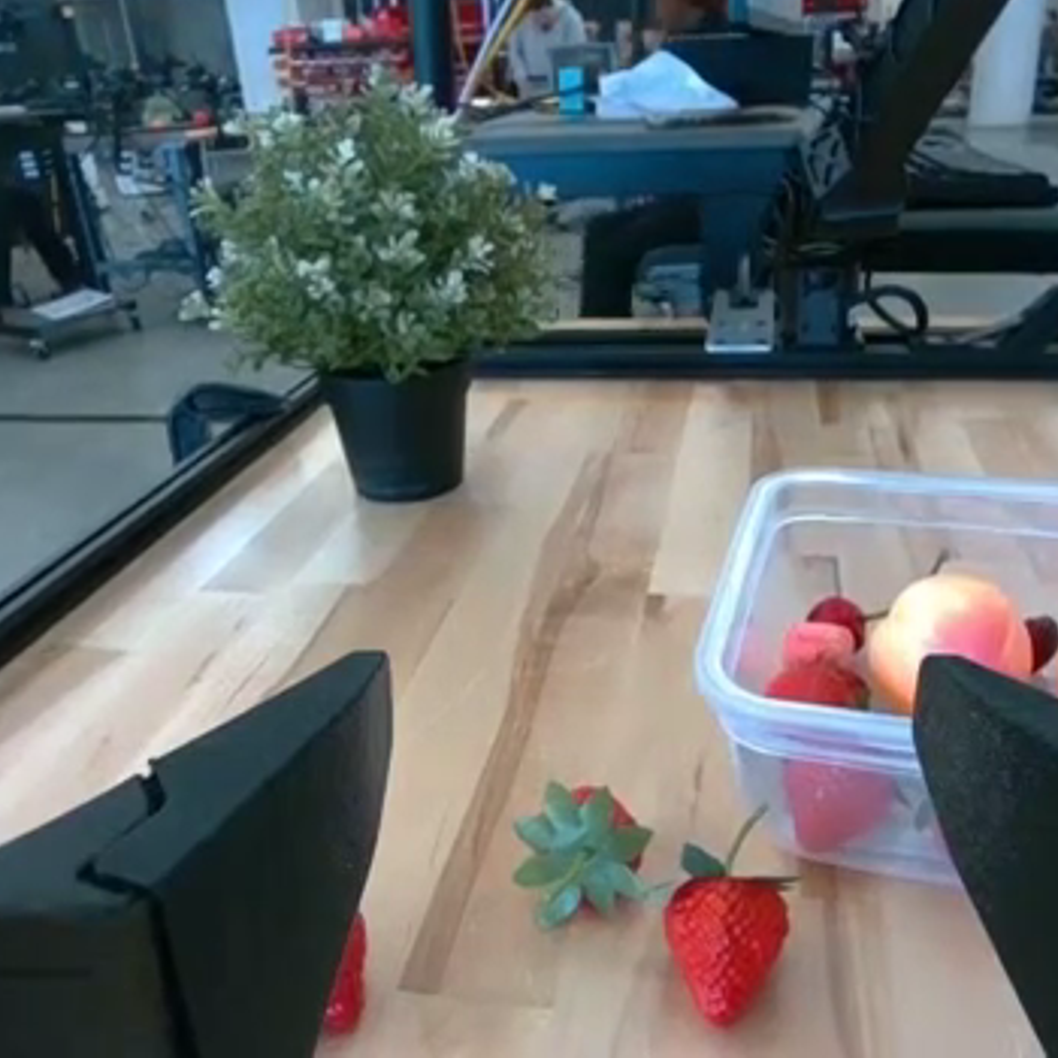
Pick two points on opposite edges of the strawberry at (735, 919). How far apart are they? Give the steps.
Real size ≈ 3.3 cm
Edge pixels: (668, 945), (784, 901)
Apparent size = √((784 - 668)² + (945 - 901)²) = 124 px
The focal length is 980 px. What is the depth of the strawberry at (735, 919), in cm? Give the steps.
Depth = focal length × real size / apparent size = 980 × 3.3 / 124 = 26.1 cm
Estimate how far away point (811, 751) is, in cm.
26.2
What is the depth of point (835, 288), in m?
0.68
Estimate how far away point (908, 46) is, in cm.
55.8
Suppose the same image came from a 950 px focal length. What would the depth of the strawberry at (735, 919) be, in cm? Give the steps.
Depth = focal length × real size / apparent size = 950 × 3.3 / 124 = 25.3 cm
